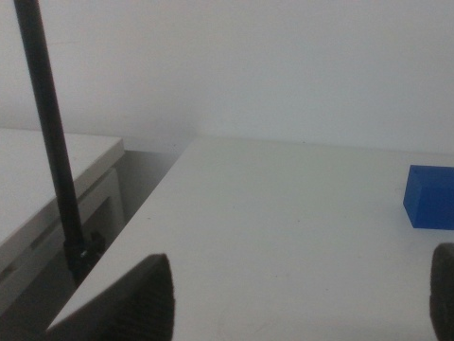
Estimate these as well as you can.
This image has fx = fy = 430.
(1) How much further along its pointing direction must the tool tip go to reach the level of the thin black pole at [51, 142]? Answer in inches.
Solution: 12.6
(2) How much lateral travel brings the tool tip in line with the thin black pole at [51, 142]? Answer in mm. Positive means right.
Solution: -249
